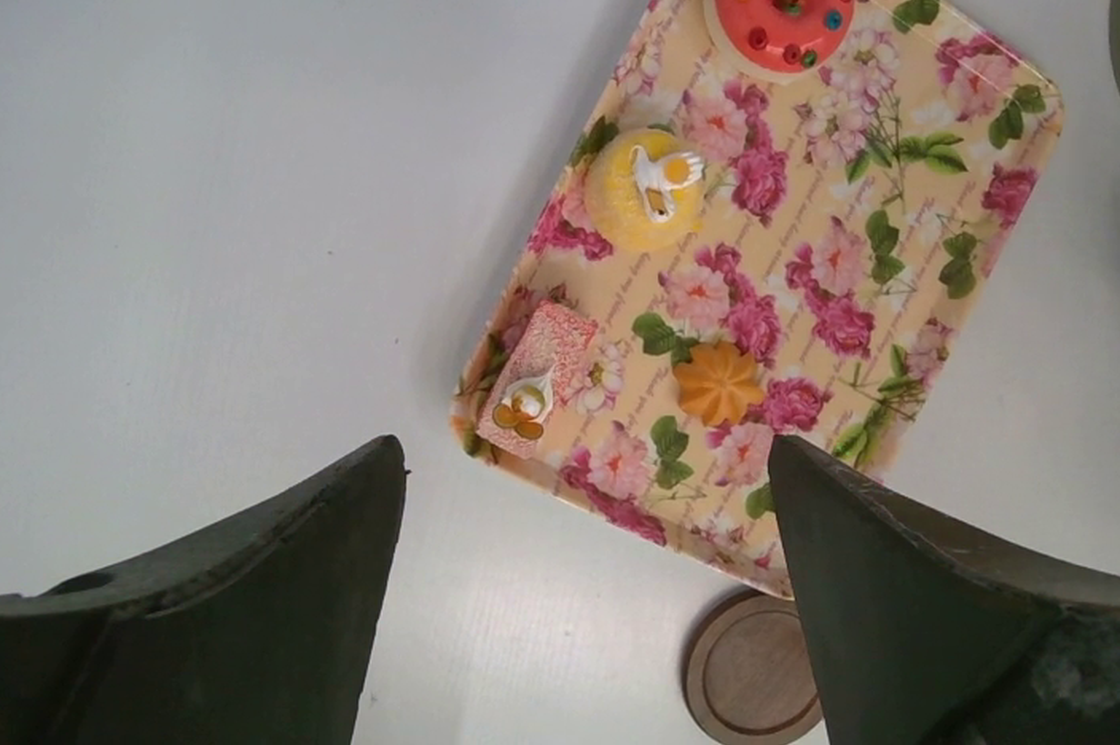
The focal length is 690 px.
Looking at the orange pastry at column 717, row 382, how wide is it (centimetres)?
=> 4.0 centimetres
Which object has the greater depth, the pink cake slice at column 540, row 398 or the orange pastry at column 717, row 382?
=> the orange pastry
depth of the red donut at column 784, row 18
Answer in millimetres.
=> 295 millimetres
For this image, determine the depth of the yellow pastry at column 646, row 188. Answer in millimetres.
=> 291 millimetres
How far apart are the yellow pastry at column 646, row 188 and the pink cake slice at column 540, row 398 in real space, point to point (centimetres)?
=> 10.0 centimetres
